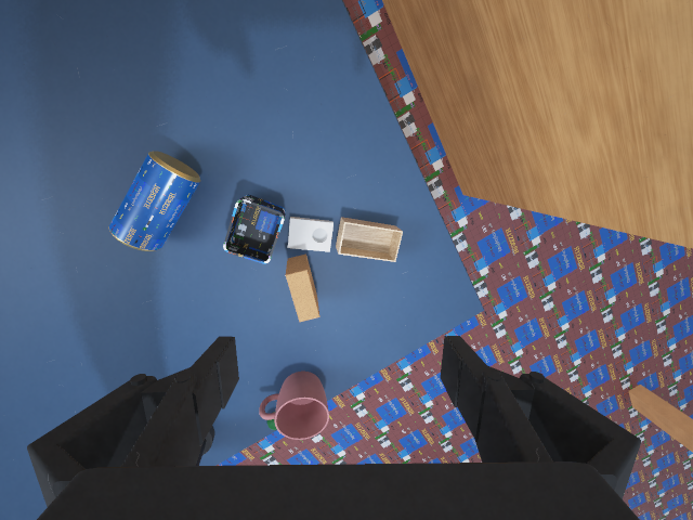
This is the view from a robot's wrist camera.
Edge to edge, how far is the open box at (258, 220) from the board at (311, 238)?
around 0.008 m

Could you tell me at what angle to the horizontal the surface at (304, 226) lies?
around 0°

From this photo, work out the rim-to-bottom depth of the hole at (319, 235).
around 0.011 m

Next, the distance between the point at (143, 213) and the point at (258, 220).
around 0.147 m

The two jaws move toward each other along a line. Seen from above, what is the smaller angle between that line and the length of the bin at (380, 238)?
around 10°

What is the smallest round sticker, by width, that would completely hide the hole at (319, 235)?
around 0.024 m

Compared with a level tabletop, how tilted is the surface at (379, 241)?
around 0°

